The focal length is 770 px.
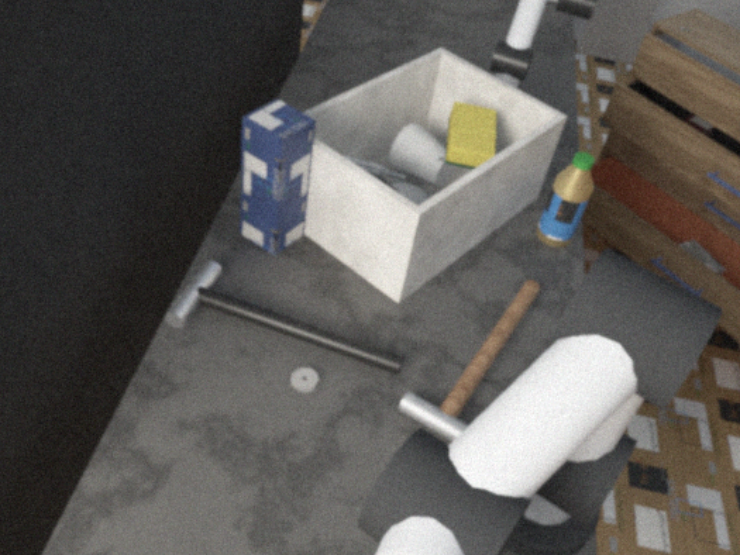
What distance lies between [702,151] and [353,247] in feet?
3.723

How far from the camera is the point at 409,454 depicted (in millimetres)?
666

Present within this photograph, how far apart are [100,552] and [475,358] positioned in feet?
1.663

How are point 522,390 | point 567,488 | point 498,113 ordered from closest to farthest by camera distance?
1. point 522,390
2. point 567,488
3. point 498,113

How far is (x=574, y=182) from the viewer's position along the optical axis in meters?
1.169

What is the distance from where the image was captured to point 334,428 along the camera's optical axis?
0.952 meters

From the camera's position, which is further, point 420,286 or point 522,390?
point 420,286

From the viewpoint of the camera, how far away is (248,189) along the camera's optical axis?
1102 millimetres

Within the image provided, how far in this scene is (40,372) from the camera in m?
0.965

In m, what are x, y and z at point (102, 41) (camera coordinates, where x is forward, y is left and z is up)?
(0.921, 0.321, 0.283)

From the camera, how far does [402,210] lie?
1014 millimetres

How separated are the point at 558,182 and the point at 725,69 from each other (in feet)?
3.568

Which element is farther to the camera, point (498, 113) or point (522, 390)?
point (498, 113)

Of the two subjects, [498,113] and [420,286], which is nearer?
[420,286]

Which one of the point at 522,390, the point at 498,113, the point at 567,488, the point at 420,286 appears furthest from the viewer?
the point at 498,113

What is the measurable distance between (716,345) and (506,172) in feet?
4.006

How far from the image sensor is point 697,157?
1.866 m

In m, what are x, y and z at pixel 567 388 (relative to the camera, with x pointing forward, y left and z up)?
(0.665, -0.171, -0.096)

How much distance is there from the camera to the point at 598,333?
0.675 meters

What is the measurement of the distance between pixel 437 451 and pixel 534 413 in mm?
91

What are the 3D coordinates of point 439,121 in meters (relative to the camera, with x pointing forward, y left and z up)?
(1.392, -0.126, 0.284)

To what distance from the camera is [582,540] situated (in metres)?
0.853

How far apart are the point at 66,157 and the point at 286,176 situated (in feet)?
0.939
